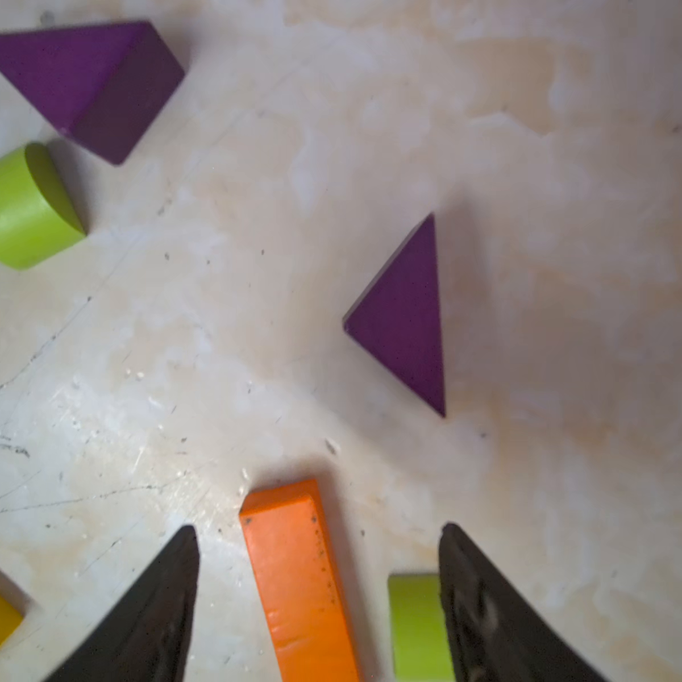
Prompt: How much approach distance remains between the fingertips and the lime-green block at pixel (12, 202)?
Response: 7.2 cm

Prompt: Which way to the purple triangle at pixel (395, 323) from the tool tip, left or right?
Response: right

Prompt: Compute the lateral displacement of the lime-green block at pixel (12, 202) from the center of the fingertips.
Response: left by 10.3 cm

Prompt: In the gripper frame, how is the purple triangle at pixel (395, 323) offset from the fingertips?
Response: right by 2.4 cm, up by 4.0 cm, forward by 4.1 cm

